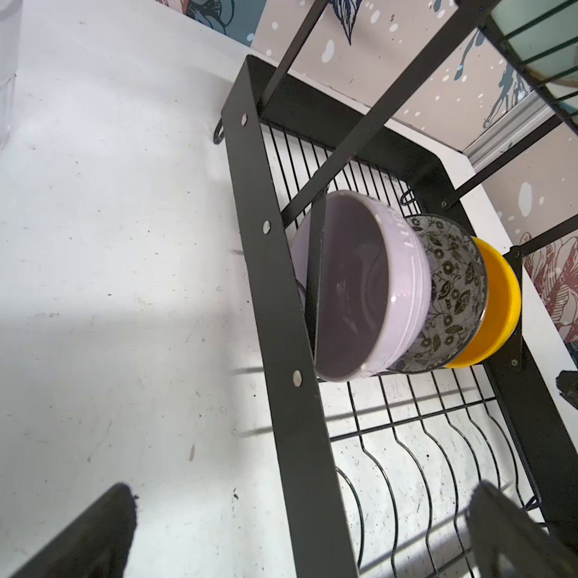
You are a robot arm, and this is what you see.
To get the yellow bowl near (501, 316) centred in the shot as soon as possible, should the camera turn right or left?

right

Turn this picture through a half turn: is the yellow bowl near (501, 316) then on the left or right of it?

left

